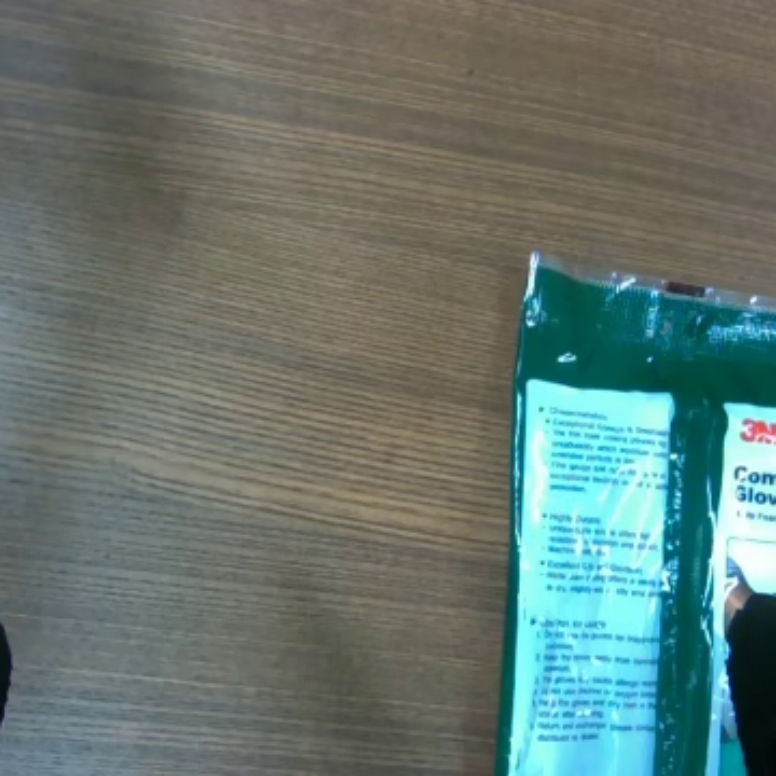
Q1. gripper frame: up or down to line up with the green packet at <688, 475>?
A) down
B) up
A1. A)

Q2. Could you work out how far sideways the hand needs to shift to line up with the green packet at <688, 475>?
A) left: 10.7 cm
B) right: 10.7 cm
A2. B)

